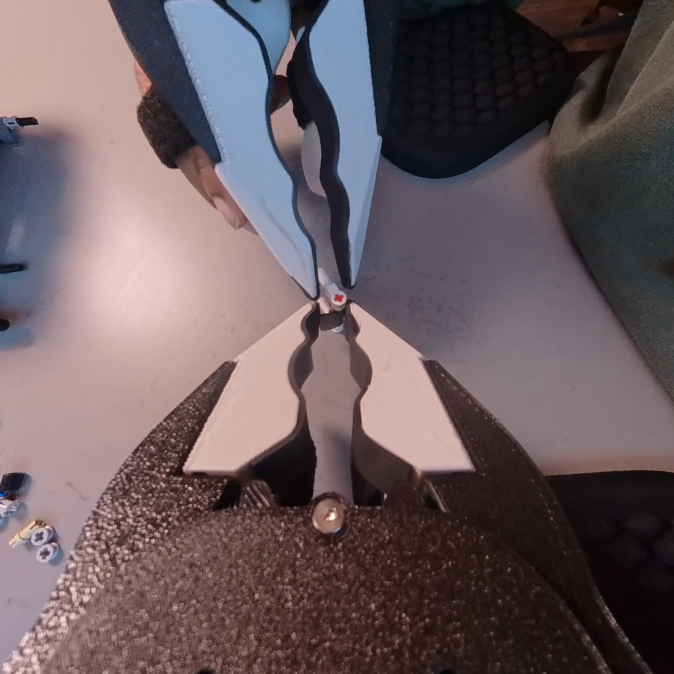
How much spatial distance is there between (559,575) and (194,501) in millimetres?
68

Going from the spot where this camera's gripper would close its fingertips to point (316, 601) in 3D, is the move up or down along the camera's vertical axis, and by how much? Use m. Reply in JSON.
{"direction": "down", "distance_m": 0.054}

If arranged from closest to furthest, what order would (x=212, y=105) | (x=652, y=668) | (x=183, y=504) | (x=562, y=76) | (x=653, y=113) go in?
(x=183, y=504)
(x=212, y=105)
(x=652, y=668)
(x=653, y=113)
(x=562, y=76)

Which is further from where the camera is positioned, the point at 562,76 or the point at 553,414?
the point at 562,76

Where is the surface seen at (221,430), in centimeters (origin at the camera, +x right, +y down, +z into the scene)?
(-3.0, 2.4, 7.2)

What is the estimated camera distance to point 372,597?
0.043m

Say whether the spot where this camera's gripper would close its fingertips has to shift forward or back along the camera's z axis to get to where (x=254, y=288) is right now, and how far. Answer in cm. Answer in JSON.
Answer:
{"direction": "forward", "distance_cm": 3.0}

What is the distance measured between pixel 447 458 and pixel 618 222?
200 mm

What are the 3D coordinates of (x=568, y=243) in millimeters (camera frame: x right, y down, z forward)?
(162, -65, 198)

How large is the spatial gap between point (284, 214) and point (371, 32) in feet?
0.235

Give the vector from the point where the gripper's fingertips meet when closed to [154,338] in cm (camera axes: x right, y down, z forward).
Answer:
(-11.1, 1.6, 1.9)

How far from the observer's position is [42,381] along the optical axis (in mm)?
162

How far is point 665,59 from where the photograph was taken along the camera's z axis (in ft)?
0.500

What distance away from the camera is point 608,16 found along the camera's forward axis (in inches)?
52.24

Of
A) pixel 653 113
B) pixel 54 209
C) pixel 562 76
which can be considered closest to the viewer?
pixel 653 113

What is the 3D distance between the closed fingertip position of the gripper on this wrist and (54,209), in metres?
0.213

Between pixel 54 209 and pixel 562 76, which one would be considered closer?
pixel 54 209

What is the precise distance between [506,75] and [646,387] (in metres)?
0.241

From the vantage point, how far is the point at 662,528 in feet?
0.430

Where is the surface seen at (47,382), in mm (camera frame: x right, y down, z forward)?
(-166, 26, 162)

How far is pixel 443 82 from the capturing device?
213mm

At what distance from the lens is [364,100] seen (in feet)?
0.358

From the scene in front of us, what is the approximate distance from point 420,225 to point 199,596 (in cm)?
21.2

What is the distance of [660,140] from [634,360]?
0.120m

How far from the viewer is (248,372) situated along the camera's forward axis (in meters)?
0.091

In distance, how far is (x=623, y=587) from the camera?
12.4 centimetres

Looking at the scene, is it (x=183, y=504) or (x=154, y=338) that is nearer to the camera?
(x=183, y=504)
